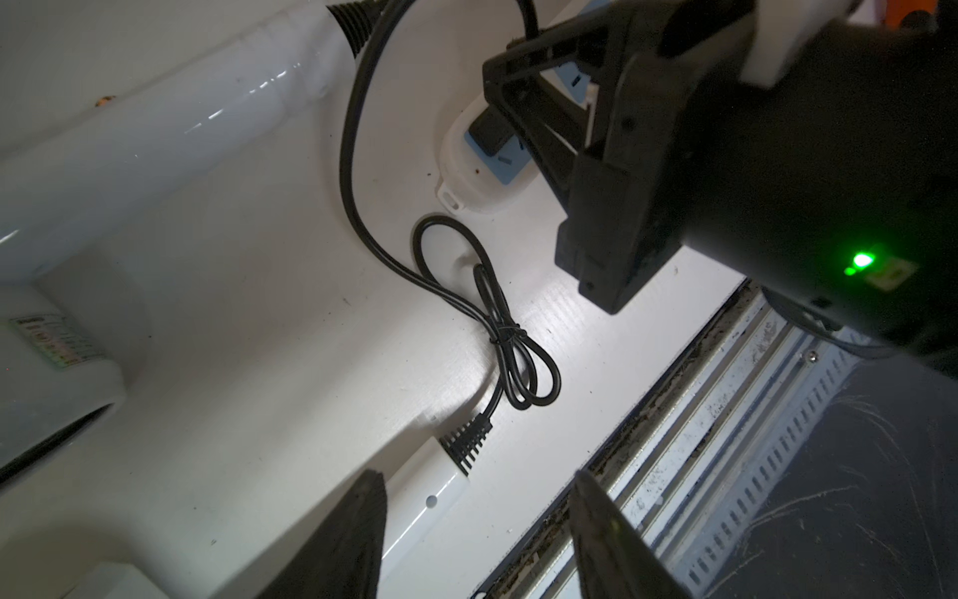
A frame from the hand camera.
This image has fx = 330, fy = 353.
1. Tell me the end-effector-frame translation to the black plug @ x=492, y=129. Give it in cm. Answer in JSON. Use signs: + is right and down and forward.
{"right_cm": 0.8, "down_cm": -8.3, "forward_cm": 13.1}
